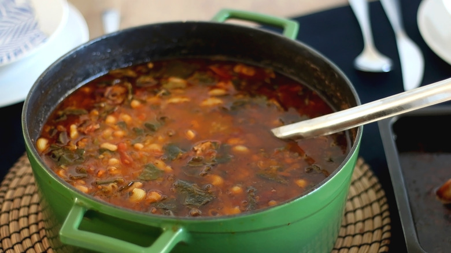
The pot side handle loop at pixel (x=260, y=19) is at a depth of 75 centimeters.
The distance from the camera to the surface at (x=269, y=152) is 67 centimeters.
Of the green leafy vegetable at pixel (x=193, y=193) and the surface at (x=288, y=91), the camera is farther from the surface at (x=288, y=91).
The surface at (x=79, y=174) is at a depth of 65 centimeters.
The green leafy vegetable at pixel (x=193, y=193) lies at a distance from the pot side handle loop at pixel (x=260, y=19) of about 20 centimeters.
